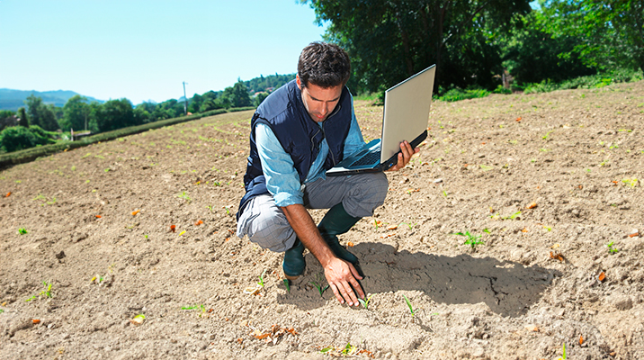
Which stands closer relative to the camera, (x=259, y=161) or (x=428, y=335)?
(x=428, y=335)

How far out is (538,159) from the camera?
3398 millimetres

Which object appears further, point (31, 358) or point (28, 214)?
point (28, 214)

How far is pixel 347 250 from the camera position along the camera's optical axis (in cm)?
235

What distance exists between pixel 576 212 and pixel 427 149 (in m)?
2.11

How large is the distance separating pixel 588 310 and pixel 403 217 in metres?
1.31

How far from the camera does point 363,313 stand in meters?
1.83

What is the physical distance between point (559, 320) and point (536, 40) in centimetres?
1909

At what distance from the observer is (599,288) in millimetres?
1789

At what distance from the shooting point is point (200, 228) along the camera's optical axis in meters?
3.09

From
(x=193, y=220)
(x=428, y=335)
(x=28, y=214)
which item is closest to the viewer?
(x=428, y=335)

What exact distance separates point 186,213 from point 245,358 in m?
2.04

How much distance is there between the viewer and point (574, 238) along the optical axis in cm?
212

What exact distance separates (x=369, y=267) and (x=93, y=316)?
1.66 meters

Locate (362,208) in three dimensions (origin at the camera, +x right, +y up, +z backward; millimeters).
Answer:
(242, -172, -2160)

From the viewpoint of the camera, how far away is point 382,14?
12.0 meters

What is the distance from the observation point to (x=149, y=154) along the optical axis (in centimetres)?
651

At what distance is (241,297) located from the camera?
2125 mm

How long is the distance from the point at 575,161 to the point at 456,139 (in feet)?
4.88

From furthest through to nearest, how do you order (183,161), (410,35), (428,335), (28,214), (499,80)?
1. (499,80)
2. (410,35)
3. (183,161)
4. (28,214)
5. (428,335)

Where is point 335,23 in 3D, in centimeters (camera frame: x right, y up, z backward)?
(51, 570, -1302)

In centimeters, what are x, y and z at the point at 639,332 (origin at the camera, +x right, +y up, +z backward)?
(135, -65, -152)

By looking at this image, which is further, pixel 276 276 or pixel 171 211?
pixel 171 211
